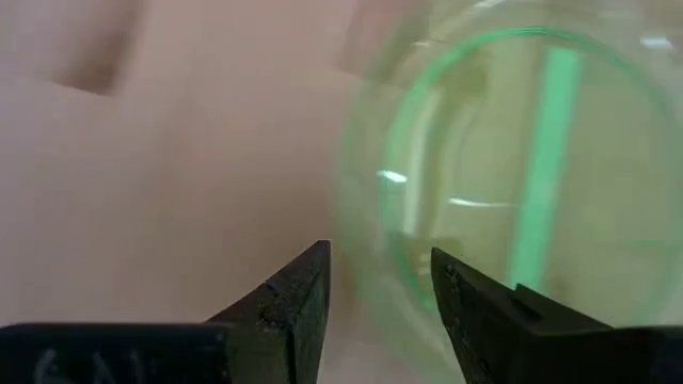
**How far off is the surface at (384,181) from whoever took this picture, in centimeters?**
Approximately 12.7 cm.

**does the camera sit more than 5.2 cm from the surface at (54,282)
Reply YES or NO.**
YES

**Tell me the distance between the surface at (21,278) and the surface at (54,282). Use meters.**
Somewhere around 0.011 m.

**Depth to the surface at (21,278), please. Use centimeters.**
About 11.9 cm from the camera.

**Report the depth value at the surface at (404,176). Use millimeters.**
That's 128 mm.

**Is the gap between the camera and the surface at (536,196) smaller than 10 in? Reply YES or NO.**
YES

